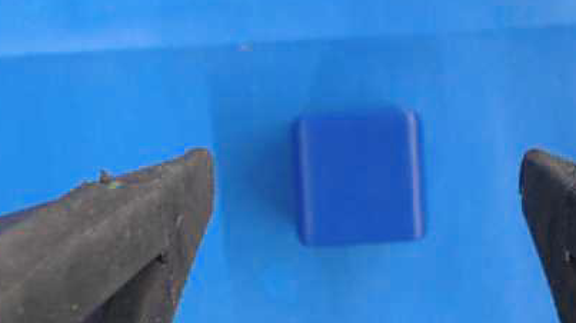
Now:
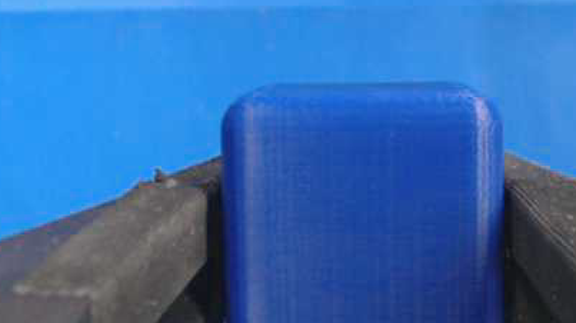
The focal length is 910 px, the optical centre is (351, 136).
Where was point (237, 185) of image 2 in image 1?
moved
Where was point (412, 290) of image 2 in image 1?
moved
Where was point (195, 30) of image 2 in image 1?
[170, 70]
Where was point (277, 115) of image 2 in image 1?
moved
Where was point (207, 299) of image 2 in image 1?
on the gripper
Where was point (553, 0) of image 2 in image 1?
out of view
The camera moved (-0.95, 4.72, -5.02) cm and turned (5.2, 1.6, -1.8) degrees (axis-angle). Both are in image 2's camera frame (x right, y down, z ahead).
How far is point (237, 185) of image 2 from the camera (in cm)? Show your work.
Match in image 1: it moved, so can't triangulate
Depth by eye ≈ 13.5 cm
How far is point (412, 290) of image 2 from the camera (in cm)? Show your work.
Match in image 1: it moved, so can't triangulate
Depth by eye ≈ 13.4 cm
